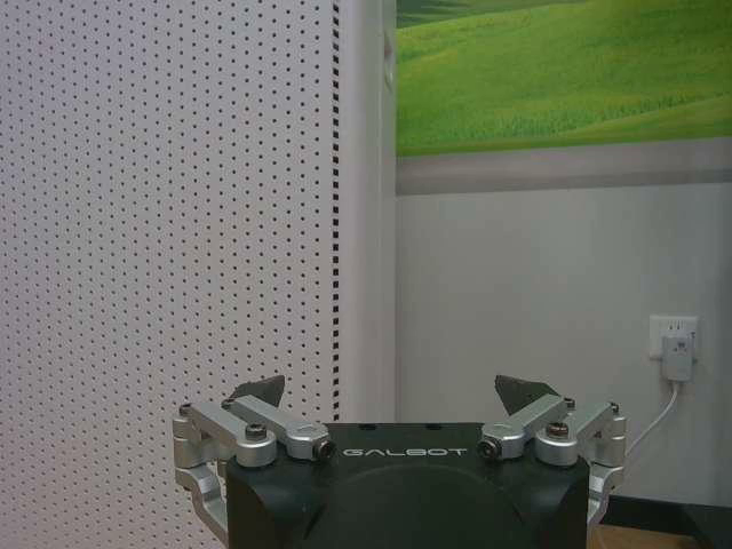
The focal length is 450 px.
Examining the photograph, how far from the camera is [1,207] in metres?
0.606

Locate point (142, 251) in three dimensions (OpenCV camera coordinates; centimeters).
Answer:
(-28.2, -4.1, 55.9)

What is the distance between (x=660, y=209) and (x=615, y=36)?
1.165ft

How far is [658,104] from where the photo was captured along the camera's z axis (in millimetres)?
869

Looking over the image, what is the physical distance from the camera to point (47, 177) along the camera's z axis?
58.6 centimetres

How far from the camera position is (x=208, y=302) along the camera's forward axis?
0.543 metres

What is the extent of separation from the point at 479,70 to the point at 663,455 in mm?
877

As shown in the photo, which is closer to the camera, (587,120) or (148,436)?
(148,436)

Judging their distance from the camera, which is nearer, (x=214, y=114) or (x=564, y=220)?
(x=214, y=114)

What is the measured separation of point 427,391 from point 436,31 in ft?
2.600

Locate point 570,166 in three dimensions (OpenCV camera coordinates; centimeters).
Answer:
(41.3, -24.0, 91.5)

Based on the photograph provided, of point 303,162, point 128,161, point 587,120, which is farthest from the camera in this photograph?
point 587,120

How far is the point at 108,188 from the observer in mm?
566

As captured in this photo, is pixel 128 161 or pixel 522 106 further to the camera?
pixel 522 106

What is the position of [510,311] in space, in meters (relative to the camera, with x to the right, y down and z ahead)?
(0.305, 0.060, 0.963)

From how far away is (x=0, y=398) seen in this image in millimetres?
625

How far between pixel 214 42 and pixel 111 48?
5.65 inches

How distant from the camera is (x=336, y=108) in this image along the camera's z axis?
506mm

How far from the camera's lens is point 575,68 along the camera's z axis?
901 mm

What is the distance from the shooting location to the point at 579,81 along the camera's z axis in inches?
35.46

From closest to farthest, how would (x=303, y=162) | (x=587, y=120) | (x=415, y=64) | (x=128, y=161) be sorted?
(x=303, y=162), (x=128, y=161), (x=587, y=120), (x=415, y=64)

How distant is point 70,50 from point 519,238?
2.698ft

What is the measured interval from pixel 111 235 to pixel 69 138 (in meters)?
0.139
